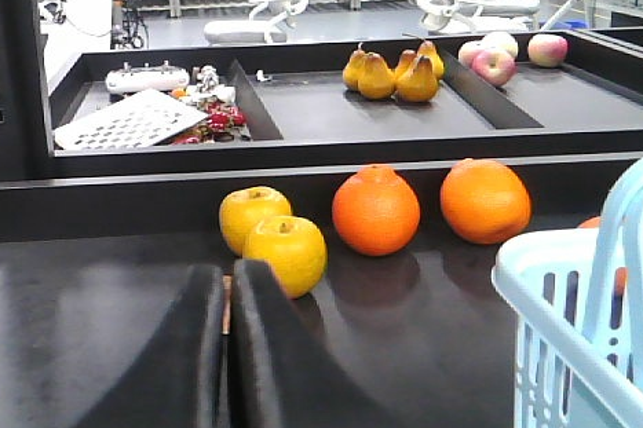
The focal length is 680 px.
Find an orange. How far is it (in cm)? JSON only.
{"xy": [375, 208], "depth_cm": 71.0}
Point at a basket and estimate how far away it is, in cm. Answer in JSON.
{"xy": [598, 357], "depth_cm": 32.4}
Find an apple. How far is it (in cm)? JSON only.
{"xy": [547, 50], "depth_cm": 148.7}
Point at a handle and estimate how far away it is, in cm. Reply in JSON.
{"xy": [632, 196], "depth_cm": 31.2}
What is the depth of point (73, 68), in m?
1.40
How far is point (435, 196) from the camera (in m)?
0.81
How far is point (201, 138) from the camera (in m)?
1.11
